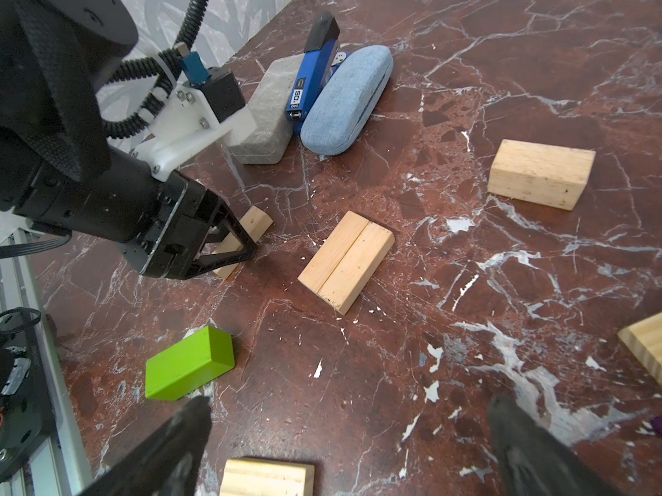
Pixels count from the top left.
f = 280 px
[request] What's the z-distance of the grey case from the camera? Don't guess: give "can't see it" if it isn't shown.
[reply] From the lens, the grey case is about 348 mm away.
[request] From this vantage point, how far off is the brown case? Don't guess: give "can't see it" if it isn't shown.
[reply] can't see it
[request] For the log: distance between pixel [531, 285] and the lime-green block at [189, 363]? Don't guess: give "can't see it" if it isn't shown.
[reply] From pixel [531, 285] to the lime-green block at [189, 363] it is 260 mm.
